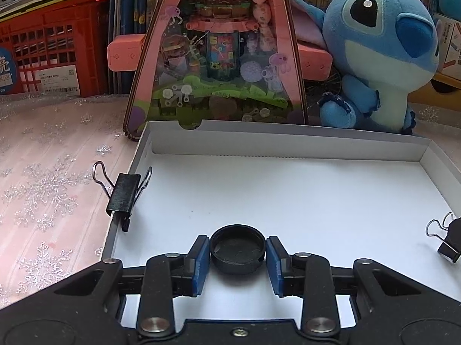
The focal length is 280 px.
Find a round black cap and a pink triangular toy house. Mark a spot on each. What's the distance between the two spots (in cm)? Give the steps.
Round black cap: pixel (237, 253), depth: about 16.3 cm
Pink triangular toy house: pixel (218, 49), depth: about 23.7 cm
Difference in the image plane: about 16.1 cm
Depth difference = 23.7 - 16.3 = 7.4 cm
Straight-line distance = sqrt(difference in the image plane^2 + depth difference^2) = sqrt(16.1^2 + 7.4^2) = 17.7 cm
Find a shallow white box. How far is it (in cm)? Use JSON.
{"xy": [317, 201], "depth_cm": 22.1}
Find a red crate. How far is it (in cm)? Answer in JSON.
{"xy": [33, 53], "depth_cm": 27.0}
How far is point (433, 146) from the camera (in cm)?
26.1
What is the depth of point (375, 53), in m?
0.229
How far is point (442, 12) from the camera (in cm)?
31.3
